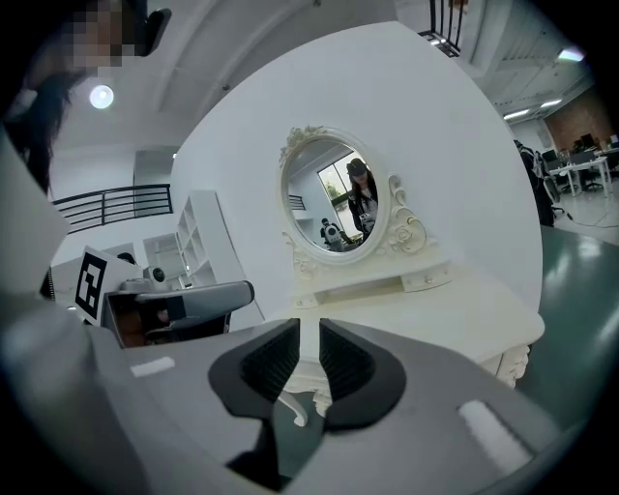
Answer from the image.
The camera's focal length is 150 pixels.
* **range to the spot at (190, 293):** 95 millimeters.
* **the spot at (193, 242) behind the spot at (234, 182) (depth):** 156 millimeters.
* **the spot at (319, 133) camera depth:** 569 millimeters.
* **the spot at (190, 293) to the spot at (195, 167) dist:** 2232 millimeters.
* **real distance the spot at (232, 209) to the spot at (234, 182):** 225 millimeters.
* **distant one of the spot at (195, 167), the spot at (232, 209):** The spot at (195, 167).
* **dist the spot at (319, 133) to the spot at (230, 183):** 867 millimeters.
